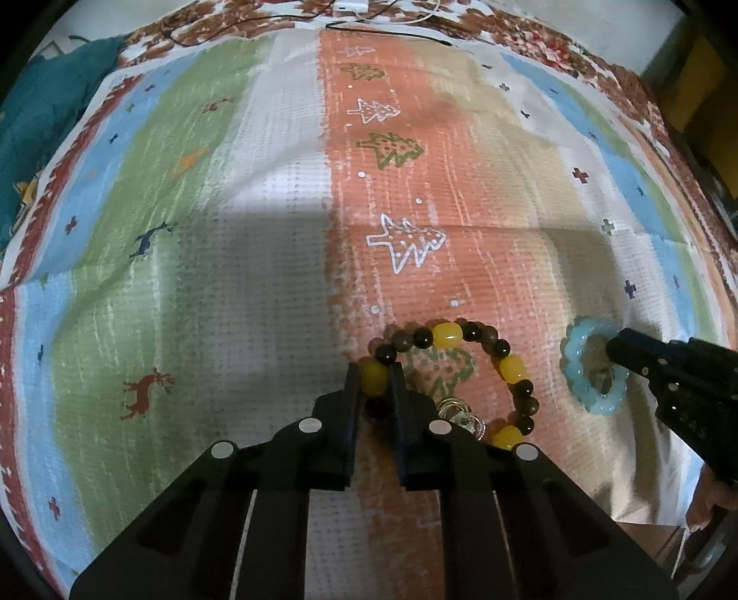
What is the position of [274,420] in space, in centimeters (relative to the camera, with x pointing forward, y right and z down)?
(10.8, -4.2, 4.9)

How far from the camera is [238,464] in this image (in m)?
0.062

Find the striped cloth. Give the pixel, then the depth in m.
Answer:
(258,277), 0.129 m

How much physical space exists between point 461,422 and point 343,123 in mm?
207

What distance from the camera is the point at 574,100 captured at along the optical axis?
30.9 cm

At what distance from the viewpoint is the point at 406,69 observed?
22.6cm

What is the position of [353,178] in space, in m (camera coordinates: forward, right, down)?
(0.150, -0.012, -0.072)

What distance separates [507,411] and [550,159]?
0.726ft

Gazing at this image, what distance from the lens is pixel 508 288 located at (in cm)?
14.5

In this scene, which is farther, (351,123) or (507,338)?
(351,123)

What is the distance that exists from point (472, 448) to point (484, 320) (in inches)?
3.21

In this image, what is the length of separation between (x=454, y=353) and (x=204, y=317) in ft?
0.395

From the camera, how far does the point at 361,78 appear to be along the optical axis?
20.6 cm

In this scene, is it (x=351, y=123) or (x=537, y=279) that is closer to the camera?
(x=537, y=279)

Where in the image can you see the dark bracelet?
[449, 333]

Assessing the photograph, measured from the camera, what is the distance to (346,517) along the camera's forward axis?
0.095 m

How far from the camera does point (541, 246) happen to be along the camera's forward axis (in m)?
0.160

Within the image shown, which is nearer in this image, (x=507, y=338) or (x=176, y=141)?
(x=507, y=338)

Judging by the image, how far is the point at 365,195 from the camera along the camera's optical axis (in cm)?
15.1
